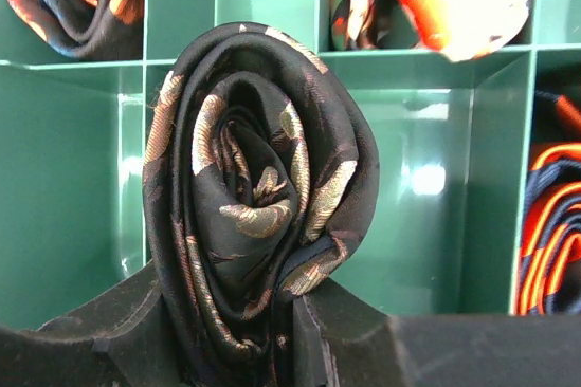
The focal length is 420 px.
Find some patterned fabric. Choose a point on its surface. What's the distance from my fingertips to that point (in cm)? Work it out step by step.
Where the fingertips would meet: pixel (234, 244), depth ≈ 14.9 cm
Patterned fabric: pixel (261, 161), depth ≈ 10.0 cm
Ahead = object depth − fingertip depth = 10.0 − 14.9 = -4.9 cm
Right of the fingertips ≈ 0.9 cm
Down from the fingertips ≈ -2.6 cm
Total distance = √(ahead² + right² + down²) = √((-4.9)² + 0.9² + (-2.6)²) = 5.6 cm
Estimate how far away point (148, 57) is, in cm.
14.5
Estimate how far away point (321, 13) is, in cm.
14.1
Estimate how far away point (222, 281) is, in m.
0.094
